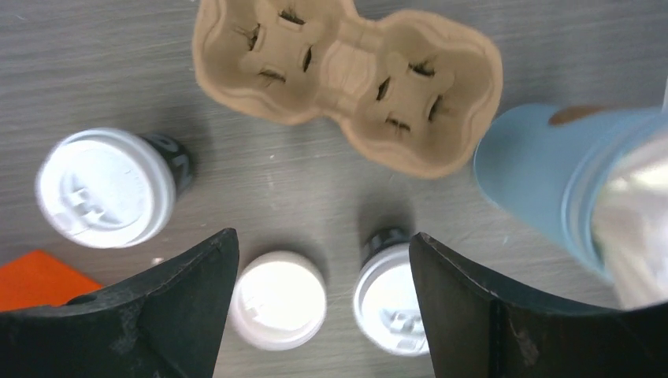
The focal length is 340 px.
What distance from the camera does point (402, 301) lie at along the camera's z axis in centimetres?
26.1

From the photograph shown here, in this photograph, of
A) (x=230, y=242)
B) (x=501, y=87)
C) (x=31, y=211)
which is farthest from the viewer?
(x=31, y=211)

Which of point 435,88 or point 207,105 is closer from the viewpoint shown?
point 435,88

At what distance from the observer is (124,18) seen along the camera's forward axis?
0.985 feet

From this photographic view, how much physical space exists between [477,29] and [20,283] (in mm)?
486

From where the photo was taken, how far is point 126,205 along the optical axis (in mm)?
241

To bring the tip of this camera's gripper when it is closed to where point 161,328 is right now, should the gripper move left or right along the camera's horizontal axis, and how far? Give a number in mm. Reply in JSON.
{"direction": "left", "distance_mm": 37}

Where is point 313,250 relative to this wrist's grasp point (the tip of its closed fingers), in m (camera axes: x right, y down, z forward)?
(-0.014, 0.043, 0.213)

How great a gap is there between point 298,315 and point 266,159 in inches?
6.13

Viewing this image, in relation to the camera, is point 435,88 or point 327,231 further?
point 327,231

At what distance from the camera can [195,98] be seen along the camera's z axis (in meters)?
0.319

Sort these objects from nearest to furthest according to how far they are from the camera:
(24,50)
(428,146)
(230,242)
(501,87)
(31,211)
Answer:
(230,242) < (501,87) < (428,146) < (24,50) < (31,211)

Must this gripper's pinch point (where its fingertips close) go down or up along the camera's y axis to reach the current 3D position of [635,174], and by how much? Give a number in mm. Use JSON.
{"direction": "up", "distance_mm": 27}

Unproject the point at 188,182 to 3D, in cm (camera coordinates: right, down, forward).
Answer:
(-12.9, -1.0, 31.0)

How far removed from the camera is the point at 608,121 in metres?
0.201

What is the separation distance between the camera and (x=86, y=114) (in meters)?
0.324

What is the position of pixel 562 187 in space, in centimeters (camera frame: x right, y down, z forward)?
(14.1, -0.3, 20.5)

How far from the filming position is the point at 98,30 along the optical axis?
0.994ft

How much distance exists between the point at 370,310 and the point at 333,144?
0.156 meters

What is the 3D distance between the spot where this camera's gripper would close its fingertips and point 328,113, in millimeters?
122

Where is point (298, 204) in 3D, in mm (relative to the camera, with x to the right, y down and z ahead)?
(-32, 11, 348)

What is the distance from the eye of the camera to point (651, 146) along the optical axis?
16.3cm

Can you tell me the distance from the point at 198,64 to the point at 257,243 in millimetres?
191

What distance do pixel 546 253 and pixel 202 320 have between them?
1.226ft

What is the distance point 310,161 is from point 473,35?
0.574 feet

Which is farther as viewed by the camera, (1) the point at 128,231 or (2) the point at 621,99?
(2) the point at 621,99

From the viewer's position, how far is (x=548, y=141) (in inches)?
9.20
